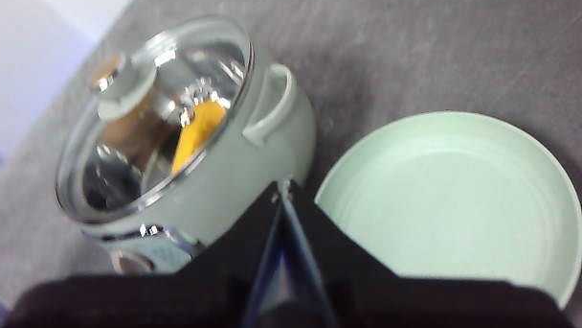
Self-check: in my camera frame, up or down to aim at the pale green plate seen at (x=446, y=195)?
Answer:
Down
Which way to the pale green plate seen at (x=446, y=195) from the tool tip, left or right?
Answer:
Right
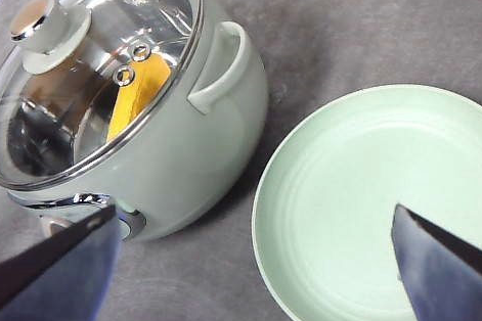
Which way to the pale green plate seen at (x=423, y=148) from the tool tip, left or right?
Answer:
Right
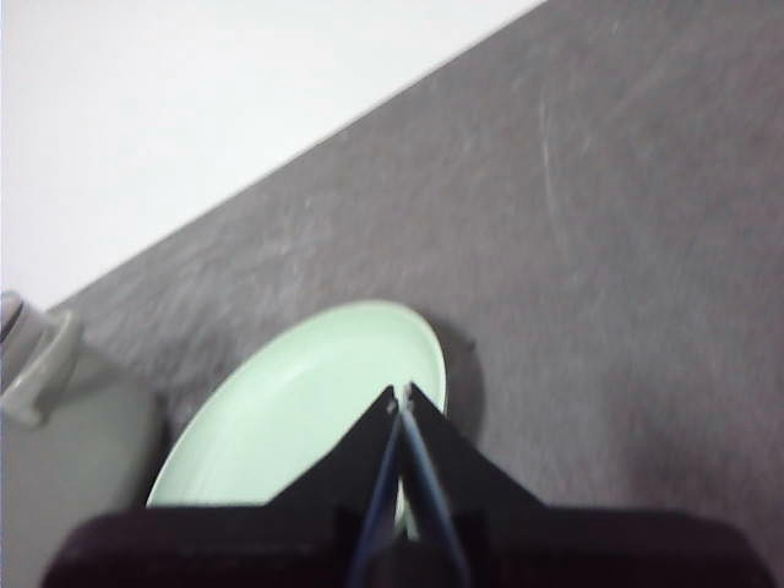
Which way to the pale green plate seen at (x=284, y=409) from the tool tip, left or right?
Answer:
Left
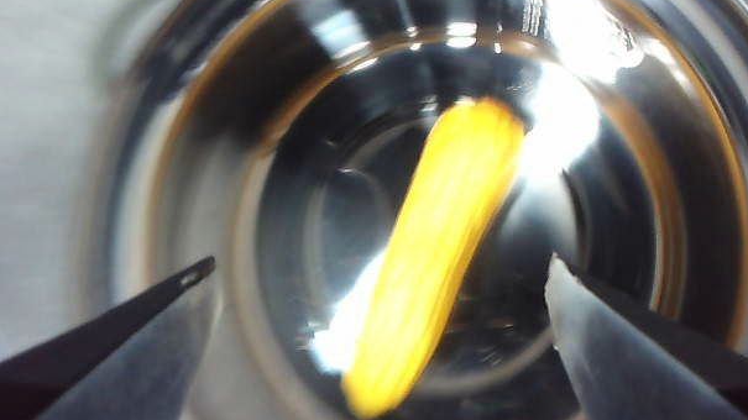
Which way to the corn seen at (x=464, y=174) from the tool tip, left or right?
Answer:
Right
